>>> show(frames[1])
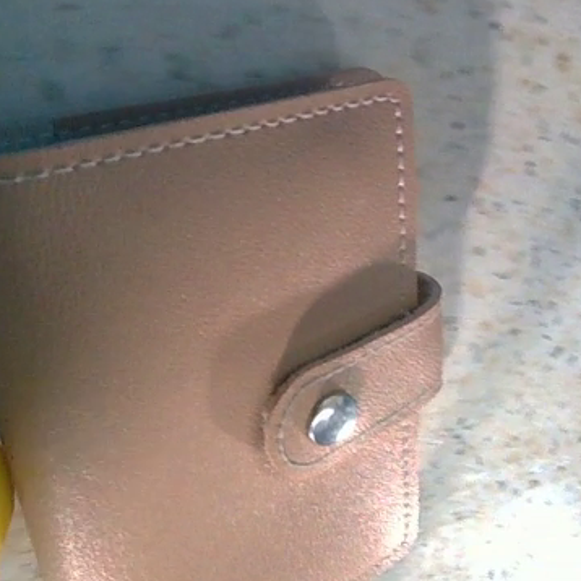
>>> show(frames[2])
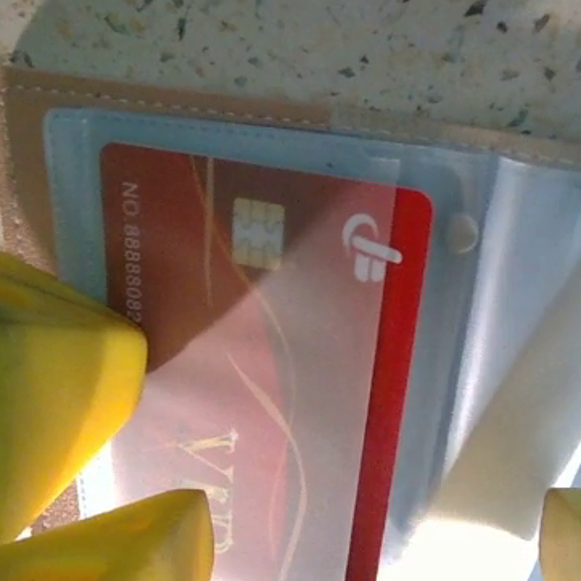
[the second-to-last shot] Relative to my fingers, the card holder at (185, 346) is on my left.
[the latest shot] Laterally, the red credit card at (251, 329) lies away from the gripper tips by 2 cm to the left.
